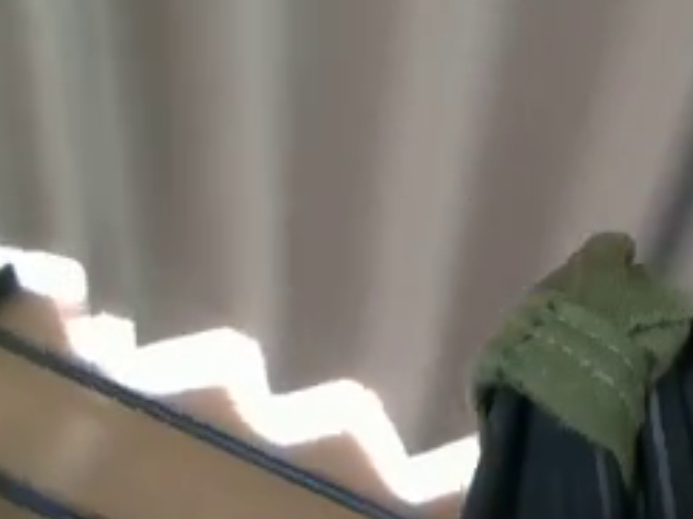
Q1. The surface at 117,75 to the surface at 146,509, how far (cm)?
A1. Approx. 41.3 centimeters

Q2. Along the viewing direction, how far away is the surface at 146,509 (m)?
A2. Approx. 0.950 meters

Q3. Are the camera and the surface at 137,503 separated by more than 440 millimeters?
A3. Yep

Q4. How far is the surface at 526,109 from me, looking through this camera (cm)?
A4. Approx. 77.0 centimeters

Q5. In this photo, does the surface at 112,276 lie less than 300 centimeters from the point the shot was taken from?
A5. Yep

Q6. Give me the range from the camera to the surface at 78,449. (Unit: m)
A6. Approx. 0.999 meters

